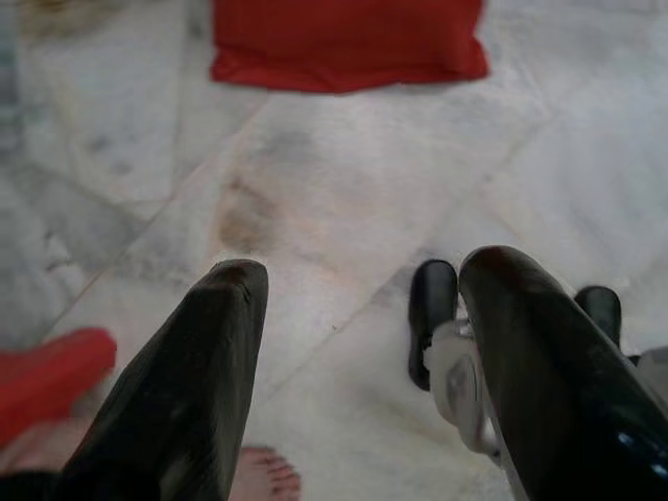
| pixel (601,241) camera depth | 62.3 cm |
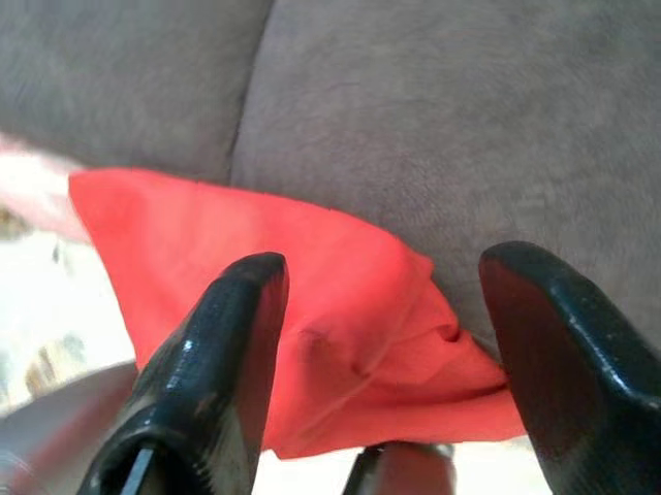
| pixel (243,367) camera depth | 6.2 cm |
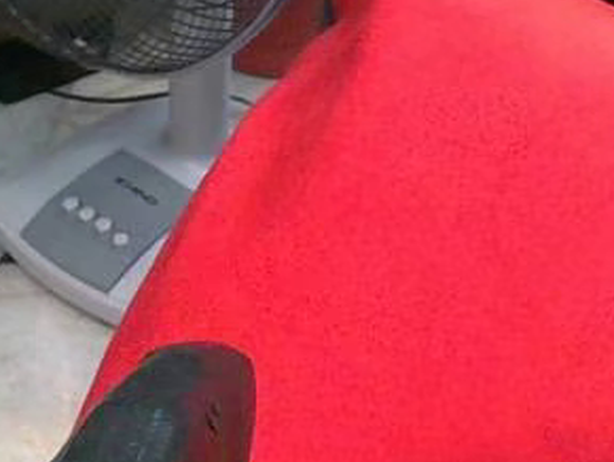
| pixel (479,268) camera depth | 22.3 cm |
